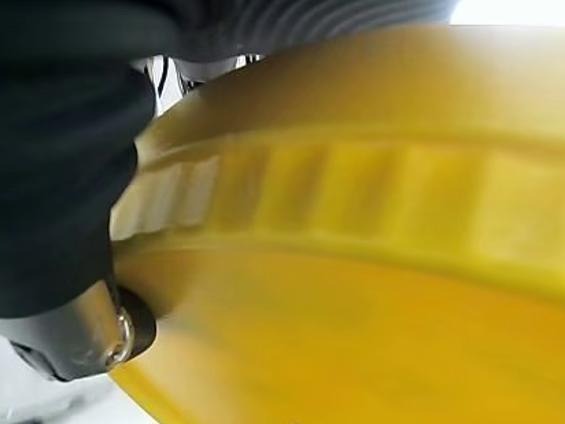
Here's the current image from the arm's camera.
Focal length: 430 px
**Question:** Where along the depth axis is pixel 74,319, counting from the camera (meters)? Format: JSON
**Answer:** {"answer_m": 0.081}

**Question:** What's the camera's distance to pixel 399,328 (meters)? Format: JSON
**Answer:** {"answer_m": 0.081}

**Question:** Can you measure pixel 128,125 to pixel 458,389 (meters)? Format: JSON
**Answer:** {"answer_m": 0.087}

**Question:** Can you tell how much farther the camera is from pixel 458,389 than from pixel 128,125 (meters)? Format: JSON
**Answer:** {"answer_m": 0.031}

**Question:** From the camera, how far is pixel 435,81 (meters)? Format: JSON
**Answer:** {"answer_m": 0.065}

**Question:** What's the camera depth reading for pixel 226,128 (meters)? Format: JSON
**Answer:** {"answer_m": 0.078}

